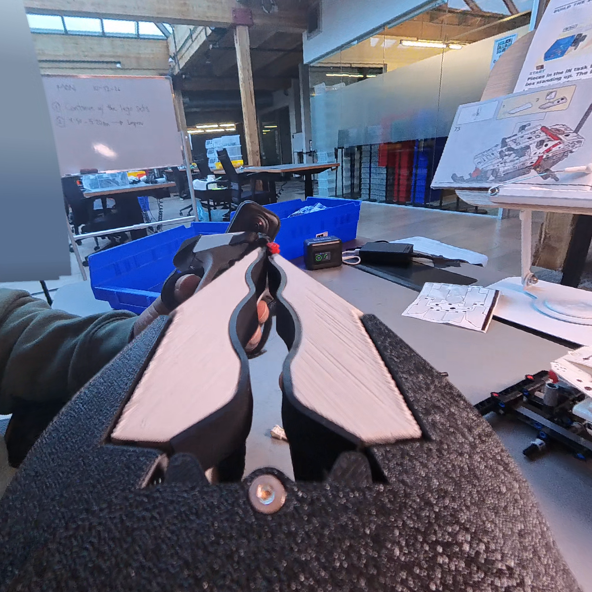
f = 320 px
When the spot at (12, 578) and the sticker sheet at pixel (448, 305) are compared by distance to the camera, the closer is the spot at (12, 578).
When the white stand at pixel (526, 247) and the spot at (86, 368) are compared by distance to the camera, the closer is the spot at (86, 368).
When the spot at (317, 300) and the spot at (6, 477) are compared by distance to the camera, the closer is the spot at (317, 300).
